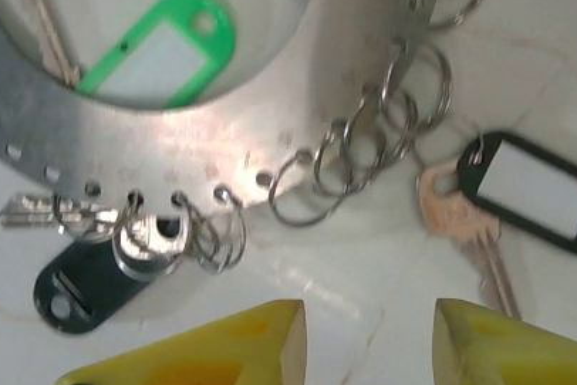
**If each half of the frame held a separate inventory, which half's inventory, right or left, would be missing the black-framed tag at (530, 188)?
Options: left | right**
left

**If the key at (448, 216) tows the green tag at (181, 46) behind it, which way is the pair heading in the image, left or right?
Options: left | right**
right

**Suppose you stand behind the camera facing the same way. Which shoulder, left or right, is the green tag at (181, 46) closer to?
Options: right | left**
left

**If each half of the frame held a separate inventory, which half's inventory, left or right, would contain the black-framed tag at (530, 188)?
Options: left | right**
right

